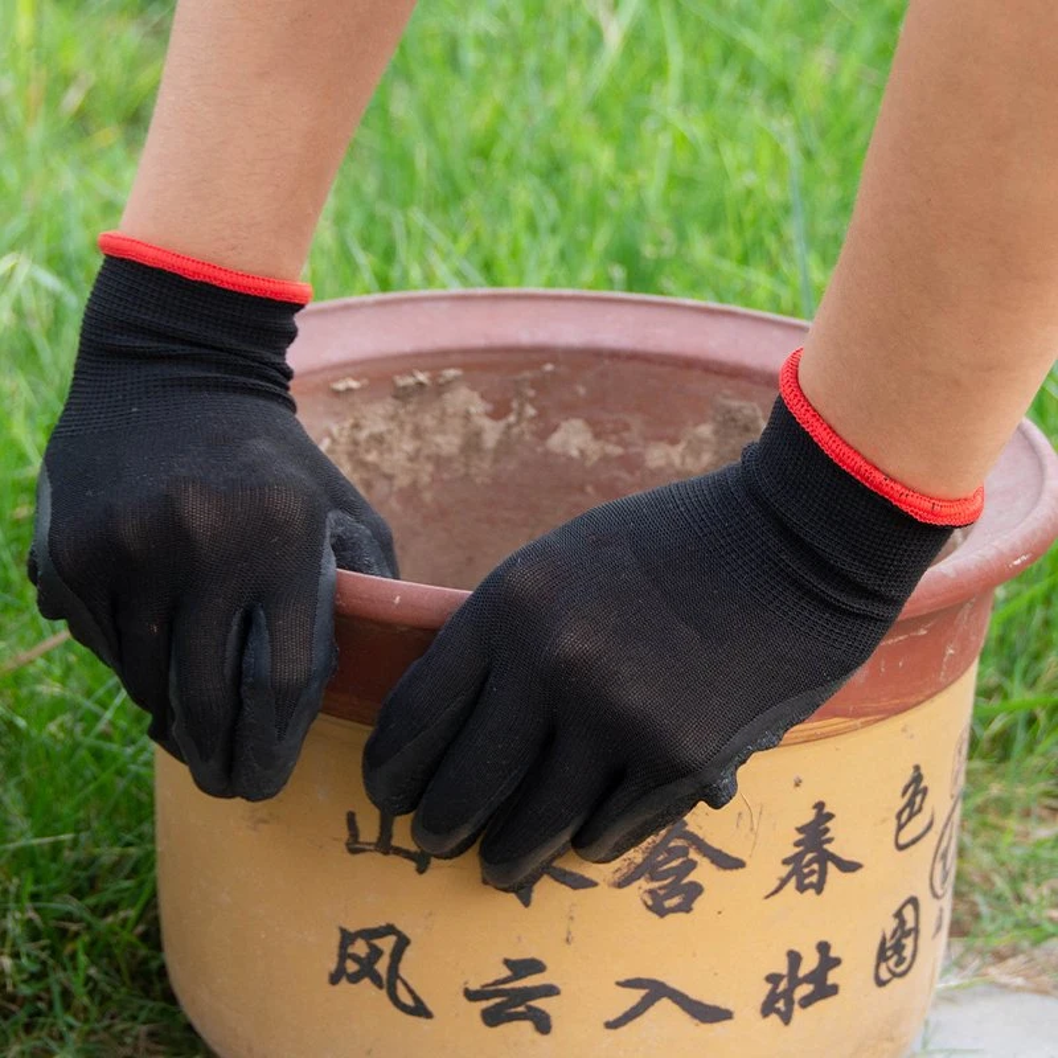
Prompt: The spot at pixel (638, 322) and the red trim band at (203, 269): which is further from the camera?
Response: My answer is the spot at pixel (638, 322).

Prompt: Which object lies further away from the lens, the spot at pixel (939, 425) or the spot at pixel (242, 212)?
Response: the spot at pixel (242, 212)

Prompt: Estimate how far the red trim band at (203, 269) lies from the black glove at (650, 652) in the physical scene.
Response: About 21.3 cm apart.

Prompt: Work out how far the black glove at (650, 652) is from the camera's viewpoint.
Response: The depth is 75.0 cm.

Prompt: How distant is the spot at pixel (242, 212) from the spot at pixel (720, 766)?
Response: Roughly 25.2 cm.

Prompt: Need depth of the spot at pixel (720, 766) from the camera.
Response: Somewhere near 75.9 cm.

